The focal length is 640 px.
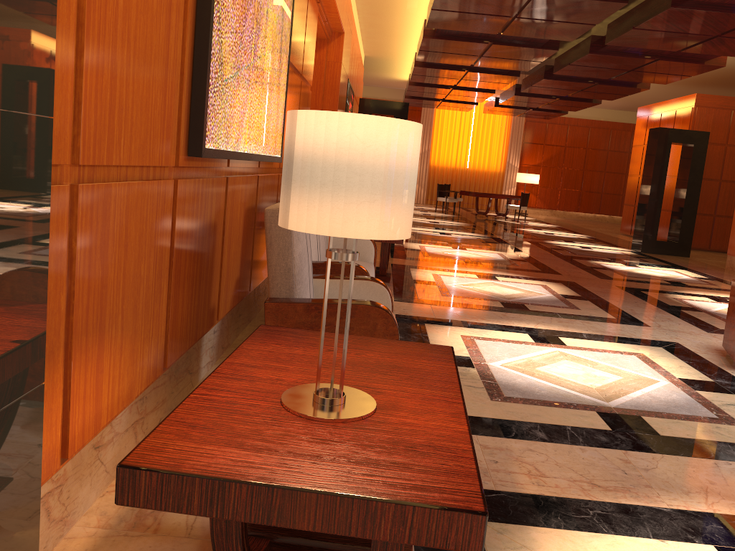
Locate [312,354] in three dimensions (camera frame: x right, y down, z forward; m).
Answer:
(-0.18, 0.34, 2.08)

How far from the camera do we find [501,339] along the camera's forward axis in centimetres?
468

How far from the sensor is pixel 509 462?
8.68 feet

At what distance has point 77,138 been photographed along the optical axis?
1.63m

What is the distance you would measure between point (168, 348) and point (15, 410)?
1179 mm

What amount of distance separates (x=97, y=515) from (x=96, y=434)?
0.26 m

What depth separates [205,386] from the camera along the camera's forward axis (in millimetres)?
1700

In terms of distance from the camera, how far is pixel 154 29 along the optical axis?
6.71 feet

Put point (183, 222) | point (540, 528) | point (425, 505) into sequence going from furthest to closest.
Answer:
point (183, 222) → point (540, 528) → point (425, 505)

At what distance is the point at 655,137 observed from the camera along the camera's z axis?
12.6 m

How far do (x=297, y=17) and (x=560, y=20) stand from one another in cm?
466

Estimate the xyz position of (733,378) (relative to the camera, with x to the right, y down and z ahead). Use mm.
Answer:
(2449, 858, 4251)

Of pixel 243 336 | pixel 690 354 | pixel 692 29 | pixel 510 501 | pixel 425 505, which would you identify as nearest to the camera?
pixel 425 505

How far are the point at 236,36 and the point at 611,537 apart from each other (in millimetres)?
2515

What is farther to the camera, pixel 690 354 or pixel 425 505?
pixel 690 354

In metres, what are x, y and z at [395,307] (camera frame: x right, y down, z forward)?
(0.24, 0.49, 5.43)

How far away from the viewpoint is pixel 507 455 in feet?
8.88

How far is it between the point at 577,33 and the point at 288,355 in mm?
8214

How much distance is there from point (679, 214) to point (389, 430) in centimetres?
1292

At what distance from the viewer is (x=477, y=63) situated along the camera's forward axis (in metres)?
11.9

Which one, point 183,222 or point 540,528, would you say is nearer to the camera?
point 540,528

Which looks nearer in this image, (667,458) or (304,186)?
(304,186)

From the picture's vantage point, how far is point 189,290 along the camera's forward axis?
2726 millimetres
